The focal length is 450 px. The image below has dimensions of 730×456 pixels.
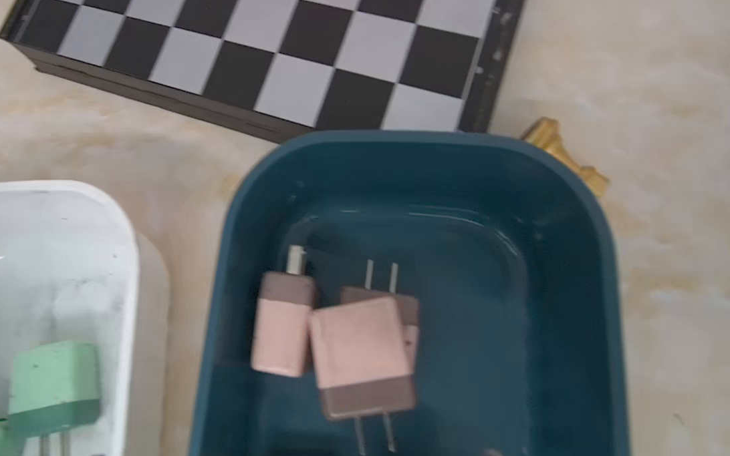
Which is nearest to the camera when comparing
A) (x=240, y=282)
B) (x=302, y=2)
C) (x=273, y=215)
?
(x=240, y=282)

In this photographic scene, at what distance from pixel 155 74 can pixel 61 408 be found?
19.5cm

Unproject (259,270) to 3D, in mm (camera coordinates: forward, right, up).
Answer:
(242, -60, -22)

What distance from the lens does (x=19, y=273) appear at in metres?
0.270

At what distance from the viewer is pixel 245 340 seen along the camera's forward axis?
0.750ft

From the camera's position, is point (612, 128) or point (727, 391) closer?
point (727, 391)

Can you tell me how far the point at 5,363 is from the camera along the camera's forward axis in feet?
0.843

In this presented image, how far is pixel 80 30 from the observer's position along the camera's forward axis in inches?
11.27

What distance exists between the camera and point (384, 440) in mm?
240

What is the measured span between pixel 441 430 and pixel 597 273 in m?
0.105

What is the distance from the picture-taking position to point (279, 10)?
282mm

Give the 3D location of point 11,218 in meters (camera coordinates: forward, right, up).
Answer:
(0.244, -0.216, 0.006)

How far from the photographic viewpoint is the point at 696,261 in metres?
0.265

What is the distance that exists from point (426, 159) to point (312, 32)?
4.40 inches

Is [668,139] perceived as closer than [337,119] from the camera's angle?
No

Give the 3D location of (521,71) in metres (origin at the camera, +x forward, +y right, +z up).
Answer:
(0.302, 0.094, 0.091)

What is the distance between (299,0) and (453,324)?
20.6 cm

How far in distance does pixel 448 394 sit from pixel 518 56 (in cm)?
19.9

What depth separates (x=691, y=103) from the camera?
29.2 centimetres

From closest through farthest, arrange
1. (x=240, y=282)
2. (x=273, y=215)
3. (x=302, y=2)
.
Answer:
(x=240, y=282), (x=273, y=215), (x=302, y=2)

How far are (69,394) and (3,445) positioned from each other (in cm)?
4.2

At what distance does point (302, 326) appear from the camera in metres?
0.219

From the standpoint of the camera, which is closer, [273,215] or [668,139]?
[273,215]
